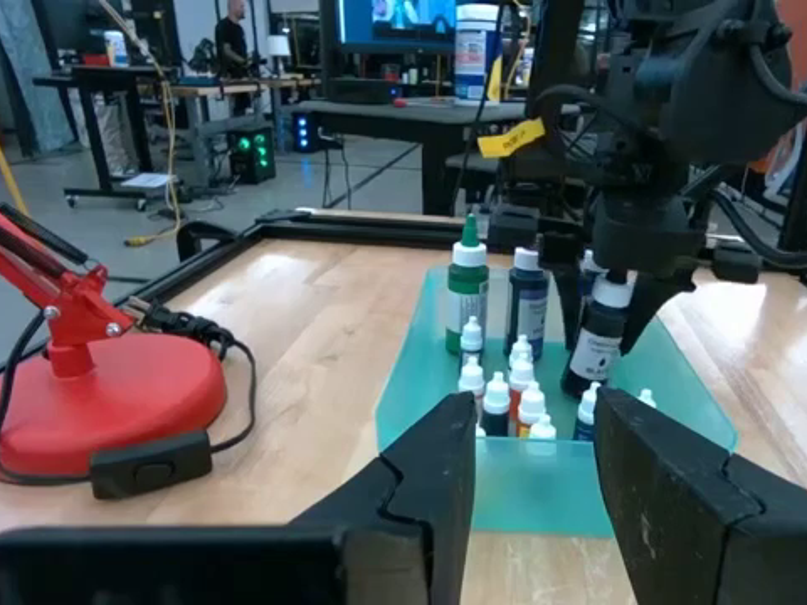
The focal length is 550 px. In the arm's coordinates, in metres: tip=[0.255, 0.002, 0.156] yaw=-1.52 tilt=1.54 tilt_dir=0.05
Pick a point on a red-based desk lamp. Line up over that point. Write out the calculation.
Red-based desk lamp: pixel (98, 395)
Where the gripper would land: below the picture
Offset right in the picture ≈ -0.255 m
Offset up in the picture ≈ 0.212 m
Picture right, in the arm's axes = (cos(yaw), sin(yaw)) = (cos(-1.52), sin(-1.52)) = (0.051, -0.999)
Picture up, in the arm's axes = (-sin(yaw), cos(yaw)) = (0.999, 0.051)
Move = offset right × picture right + offset up × picture up = -0.255 × (0.051, -0.999) + 0.212 × (0.999, 0.051) = (0.199, 0.266) m
New position = tip + move = (0.255, 0.002) + (0.199, 0.266) = (0.454, 0.268) m
Length of the move = √(0.199² + 0.266²) = 0.332 m
Already lined up (within 0.02 m)? 0.332 ≥ 0.02, so no
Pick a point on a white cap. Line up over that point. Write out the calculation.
White cap: pixel (612, 291)
Where the gripper would land: below the picture
Offset right in the picture ≈ 0.079 m
Offset up in the picture ≈ 0.239 m
Picture right, in the arm's axes = (cos(yaw), sin(yaw)) = (cos(-1.52), sin(-1.52)) = (0.051, -0.999)
Picture up, in the arm's axes = (-sin(yaw), cos(yaw)) = (0.999, 0.051)
Move = offset right × picture right + offset up × picture up = 0.079 × (0.051, -0.999) + 0.239 × (0.999, 0.051) = (0.243, -0.067) m
New position = tip + move = (0.255, 0.002) + (0.243, -0.067) = (0.498, -0.065) m
Length of the move = √(0.243² + (-0.067)²) = 0.252 m
Already lined up (within 0.02 m)? 0.252 ≥ 0.02, so no
